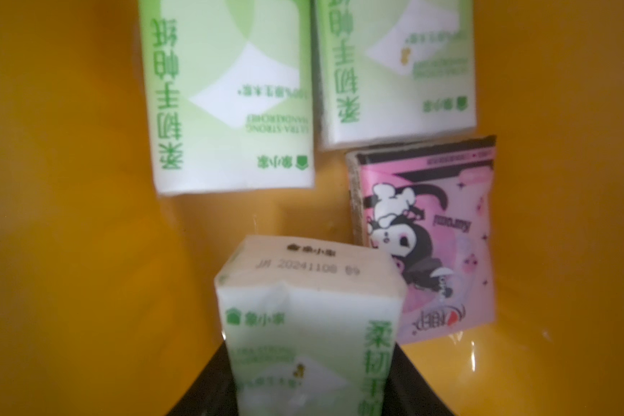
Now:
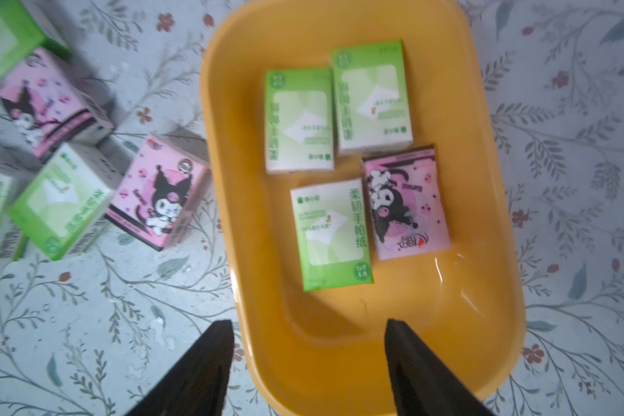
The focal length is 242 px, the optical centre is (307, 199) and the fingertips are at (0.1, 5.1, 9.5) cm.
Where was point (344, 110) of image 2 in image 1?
[339, 49]
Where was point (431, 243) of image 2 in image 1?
[468, 318]
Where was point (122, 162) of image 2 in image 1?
out of view
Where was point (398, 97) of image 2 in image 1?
[457, 28]
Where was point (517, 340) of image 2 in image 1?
out of view
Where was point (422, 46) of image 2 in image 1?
out of view
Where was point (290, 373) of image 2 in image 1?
out of view
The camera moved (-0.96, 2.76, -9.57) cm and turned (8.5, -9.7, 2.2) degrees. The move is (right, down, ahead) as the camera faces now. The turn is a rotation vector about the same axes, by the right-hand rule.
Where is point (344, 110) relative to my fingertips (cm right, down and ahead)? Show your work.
In image 1: (339, 49)
Lens distortion: small, but non-square pixels can throw off triangulation
Depth by eye ≈ 17.8 cm
Right of the camera ≈ 2.6 cm
Down from the camera ≈ -6.1 cm
From the fingertips = (right, down, depth) − fingertips = (2.6, -6.1, 17.8) − (0.1, 5.1, 9.5) = (2.5, -11.2, 8.3) cm
Would the fingertips close on that exact spot? no
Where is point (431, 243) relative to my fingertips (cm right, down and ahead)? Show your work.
In image 1: (468, 318)
Lens distortion: small
With the camera's turn undone = (468, 318) rotated by (-8.5, 9.7, -2.2) degrees = (564, 381)
Shift in y = 381 − 243 = 138 px
Pixels from centre = 381 − 199 = 182 px
Depth = (focal length × move down − pixels from centre × move ahead) / shift = (242 × 2.76 − 182 × (-9.57)) / 138 = (667.92 − (-1741.74)) / 138 = 2409.66 / 138 = 17.5 cm
Right of the camera ≈ 8.9 cm
Down from the camera ≈ 3.0 cm
From the fingertips = (right, down, depth) − fingertips = (8.9, 3.0, 17.5) − (0.1, 5.1, 9.5) = (8.8, -2.1, 8.0) cm
Would the fingertips close on that exact spot? no
